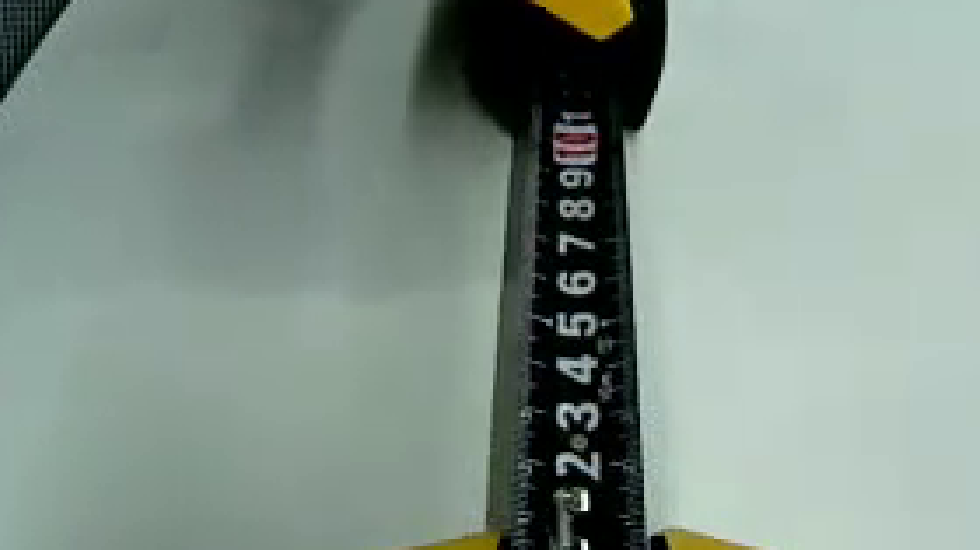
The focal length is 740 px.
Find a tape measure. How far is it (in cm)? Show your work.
Location: (568, 278)
Endpoints: (507, 341), (636, 334)
Size in the image = √((636 - 507)² + (341 - 334)²) = 129 px
True size ≈ 2.4 cm
Depth = focal length × true size / size in the image = 740 × 2.4 / 129 = 13.8 cm
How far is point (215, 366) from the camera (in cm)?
14.6
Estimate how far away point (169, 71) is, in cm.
20.9
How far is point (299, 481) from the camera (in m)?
0.131
